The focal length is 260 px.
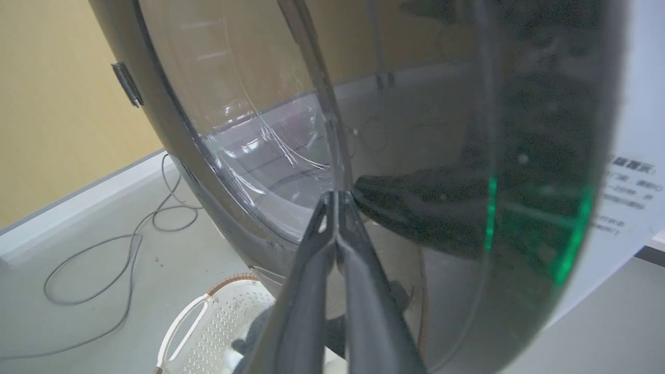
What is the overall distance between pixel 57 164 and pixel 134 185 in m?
0.241

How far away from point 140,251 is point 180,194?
243 millimetres

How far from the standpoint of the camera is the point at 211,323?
45.3 centimetres

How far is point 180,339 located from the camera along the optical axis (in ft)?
1.357

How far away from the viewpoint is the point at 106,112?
2.721 ft

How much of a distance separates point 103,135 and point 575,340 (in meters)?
1.392

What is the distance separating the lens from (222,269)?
0.667m

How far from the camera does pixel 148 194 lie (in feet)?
3.053

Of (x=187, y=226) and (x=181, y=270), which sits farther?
(x=187, y=226)

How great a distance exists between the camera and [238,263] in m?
0.675

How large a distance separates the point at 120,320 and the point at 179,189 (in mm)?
479

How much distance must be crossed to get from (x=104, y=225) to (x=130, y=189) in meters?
0.181

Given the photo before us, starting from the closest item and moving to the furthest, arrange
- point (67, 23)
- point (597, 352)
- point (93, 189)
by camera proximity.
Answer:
point (597, 352)
point (67, 23)
point (93, 189)

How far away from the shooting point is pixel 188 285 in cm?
63.7

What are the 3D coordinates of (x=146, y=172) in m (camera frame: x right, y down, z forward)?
(-0.745, -0.053, 1.007)

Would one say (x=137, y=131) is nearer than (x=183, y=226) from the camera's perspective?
No

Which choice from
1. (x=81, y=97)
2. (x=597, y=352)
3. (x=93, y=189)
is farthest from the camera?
(x=93, y=189)

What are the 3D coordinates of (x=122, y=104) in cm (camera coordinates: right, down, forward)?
(-72.6, -28.3, 86.0)

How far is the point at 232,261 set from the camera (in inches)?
26.82

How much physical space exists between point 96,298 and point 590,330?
3.689 ft

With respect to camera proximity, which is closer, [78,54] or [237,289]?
[237,289]

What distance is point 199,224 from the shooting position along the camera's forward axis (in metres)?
0.794

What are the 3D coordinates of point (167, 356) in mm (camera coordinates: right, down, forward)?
(-270, 281, 405)
